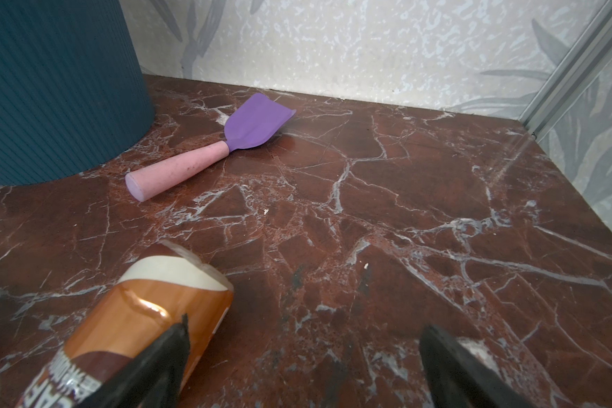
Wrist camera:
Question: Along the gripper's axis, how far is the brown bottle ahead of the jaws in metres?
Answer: 0.024 m

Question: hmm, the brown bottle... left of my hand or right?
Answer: left

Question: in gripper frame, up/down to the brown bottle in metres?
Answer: up by 0.001 m

